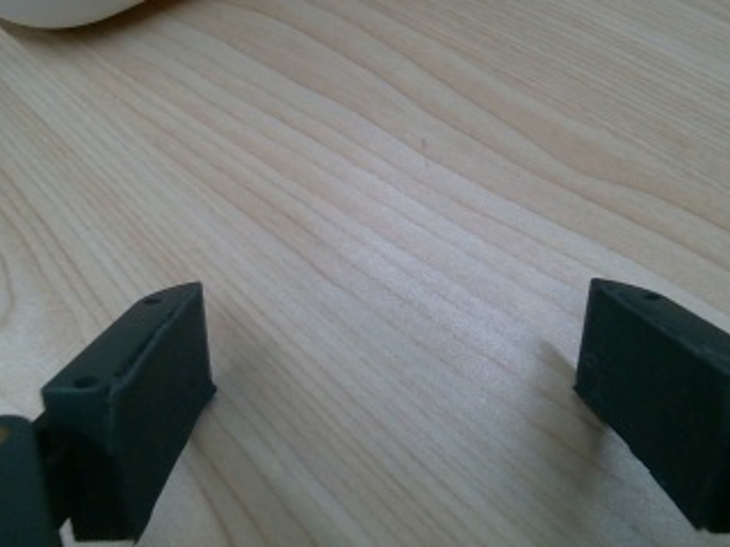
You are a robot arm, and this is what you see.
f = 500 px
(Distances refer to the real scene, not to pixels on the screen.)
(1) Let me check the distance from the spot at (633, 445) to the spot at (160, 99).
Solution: 146 mm.
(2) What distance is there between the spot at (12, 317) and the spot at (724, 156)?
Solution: 187 mm.
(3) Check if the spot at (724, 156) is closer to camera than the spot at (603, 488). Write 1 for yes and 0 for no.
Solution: 0
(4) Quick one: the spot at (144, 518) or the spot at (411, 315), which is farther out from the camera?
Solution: The spot at (411, 315).
